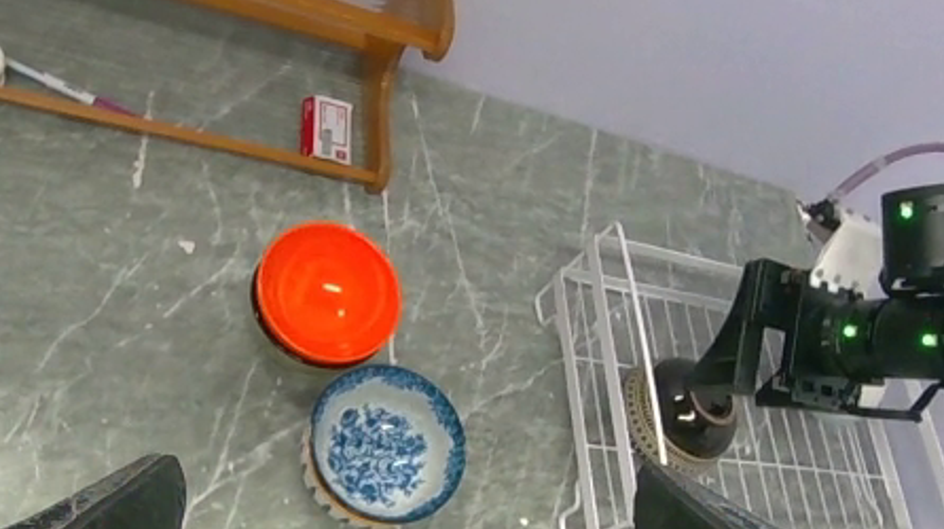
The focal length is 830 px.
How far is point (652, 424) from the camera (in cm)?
70.6
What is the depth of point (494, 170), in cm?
86.9
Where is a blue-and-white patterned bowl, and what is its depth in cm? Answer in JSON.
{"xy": [388, 443], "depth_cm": 64.7}
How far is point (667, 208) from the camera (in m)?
0.969
